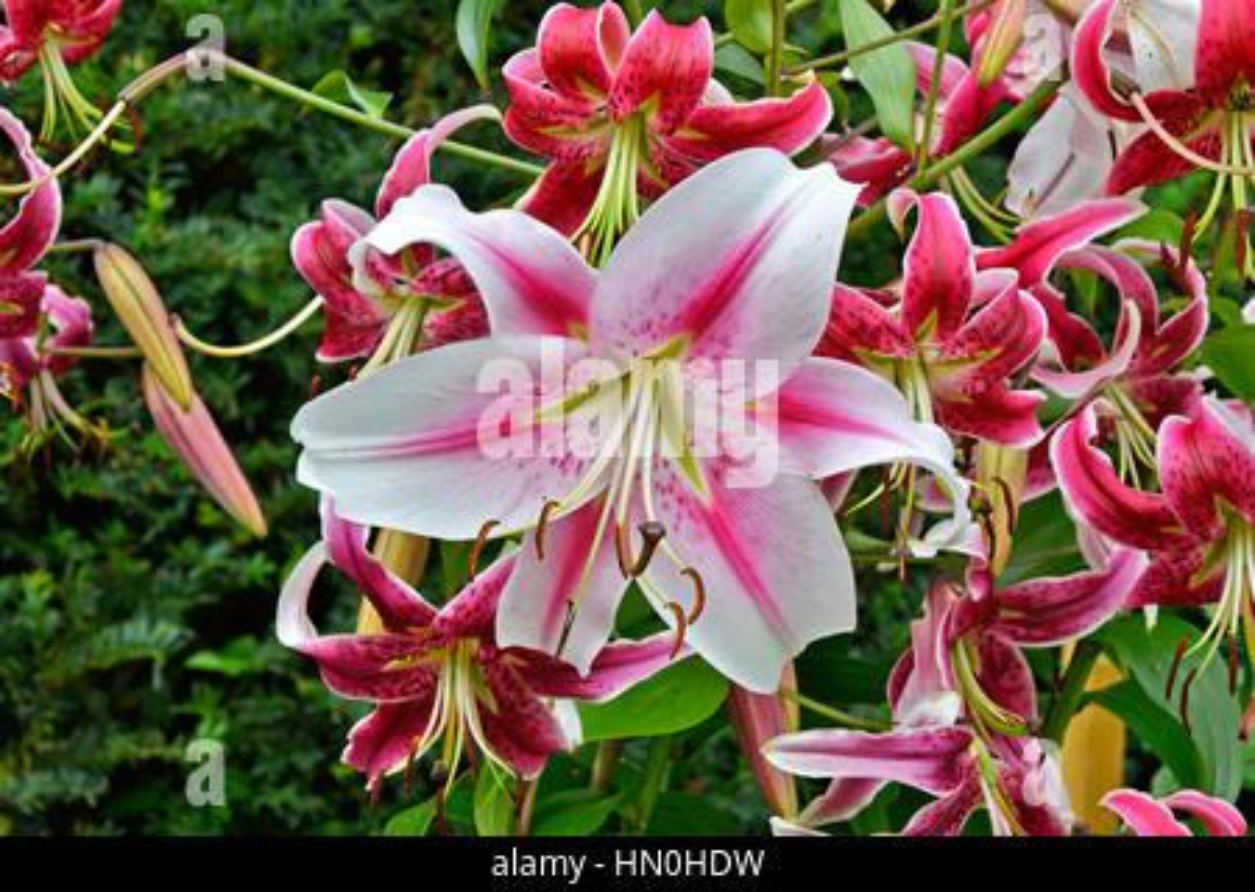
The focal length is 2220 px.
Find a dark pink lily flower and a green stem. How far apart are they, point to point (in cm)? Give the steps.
Dark pink lily flower: at (447, 667), depth ≈ 76.8 cm
Green stem: at (960, 154), depth ≈ 74.4 cm
Difference in the image plane ≈ 24.6 cm
Depth difference = 76.8 - 74.4 = 2.4 cm
Total distance = √(difference in the image plane² + depth difference²) = √(24.6² + 2.4²) = 24.7 cm
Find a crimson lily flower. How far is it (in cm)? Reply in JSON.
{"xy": [634, 416], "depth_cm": 70.0}
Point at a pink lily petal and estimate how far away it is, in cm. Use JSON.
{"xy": [442, 439], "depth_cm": 67.6}
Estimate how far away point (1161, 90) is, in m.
0.74
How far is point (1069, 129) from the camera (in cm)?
79.2
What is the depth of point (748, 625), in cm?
69.1
